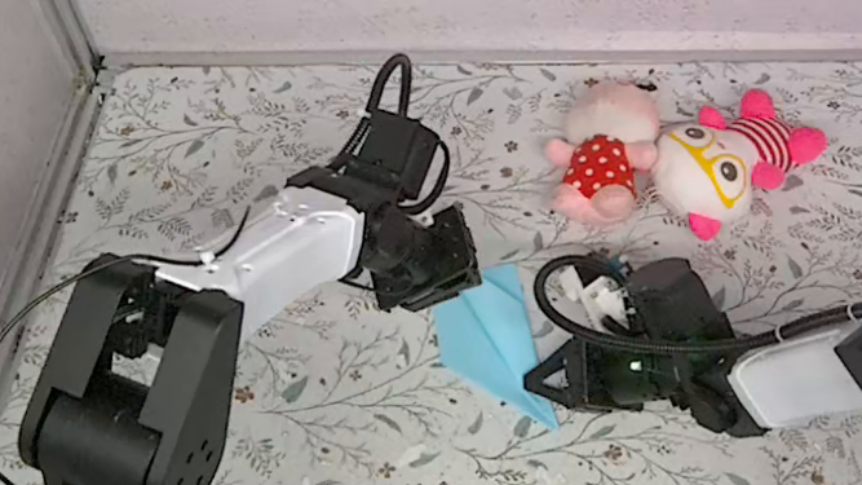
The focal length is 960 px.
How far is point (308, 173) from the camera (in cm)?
73.7
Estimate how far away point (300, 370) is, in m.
0.963
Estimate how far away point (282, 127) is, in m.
1.169
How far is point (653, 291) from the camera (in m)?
0.803
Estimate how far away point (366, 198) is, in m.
0.705
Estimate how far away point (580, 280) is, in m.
0.926
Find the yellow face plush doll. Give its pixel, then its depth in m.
(707, 167), 1.026 m
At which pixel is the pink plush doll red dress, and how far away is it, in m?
(611, 128), 1.082 m
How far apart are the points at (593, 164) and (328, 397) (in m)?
0.370
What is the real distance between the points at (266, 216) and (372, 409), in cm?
35.6
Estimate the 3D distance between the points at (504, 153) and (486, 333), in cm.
24.8
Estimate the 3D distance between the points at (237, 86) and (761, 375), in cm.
77.1
